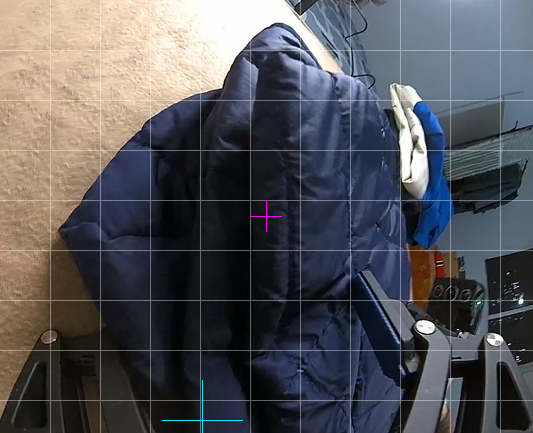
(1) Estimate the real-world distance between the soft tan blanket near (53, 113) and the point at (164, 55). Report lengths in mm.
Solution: About 78 millimetres.
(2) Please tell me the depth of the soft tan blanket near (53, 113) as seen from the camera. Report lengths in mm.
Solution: About 74 millimetres.
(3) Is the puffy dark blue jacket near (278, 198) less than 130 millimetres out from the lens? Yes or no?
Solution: Yes.
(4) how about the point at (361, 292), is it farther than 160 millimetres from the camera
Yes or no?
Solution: No.
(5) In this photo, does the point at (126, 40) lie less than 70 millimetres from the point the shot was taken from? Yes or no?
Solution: No.
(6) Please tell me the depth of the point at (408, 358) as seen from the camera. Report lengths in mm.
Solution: About 68 millimetres.
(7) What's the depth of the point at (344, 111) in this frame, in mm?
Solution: About 120 millimetres.
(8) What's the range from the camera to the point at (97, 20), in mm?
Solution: About 87 millimetres.
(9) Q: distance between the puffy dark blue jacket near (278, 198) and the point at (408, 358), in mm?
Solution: About 69 millimetres.
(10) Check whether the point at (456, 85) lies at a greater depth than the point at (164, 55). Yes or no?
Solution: Yes.
